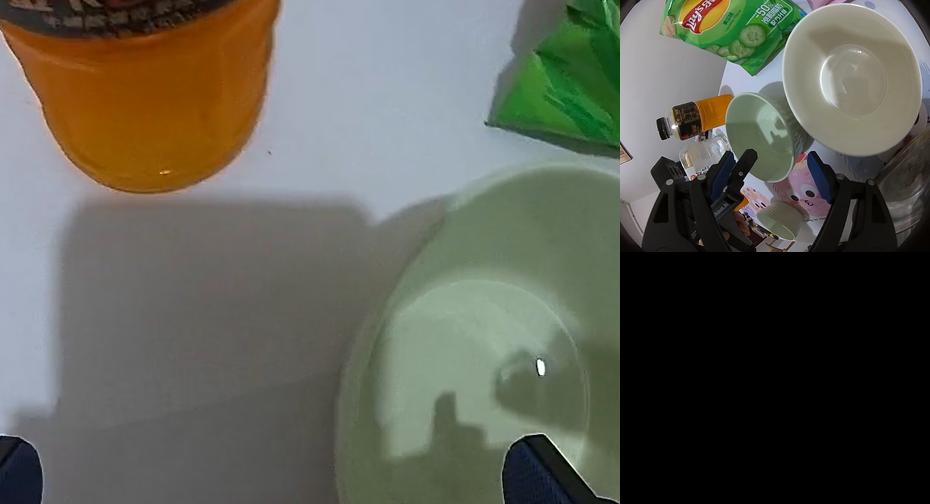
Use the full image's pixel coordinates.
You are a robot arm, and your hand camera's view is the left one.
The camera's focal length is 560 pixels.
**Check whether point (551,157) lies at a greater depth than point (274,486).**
Yes.

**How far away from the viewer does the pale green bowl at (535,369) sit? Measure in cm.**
17.3 cm.

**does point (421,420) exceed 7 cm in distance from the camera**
Yes.

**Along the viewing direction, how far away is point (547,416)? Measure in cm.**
17.1 cm.

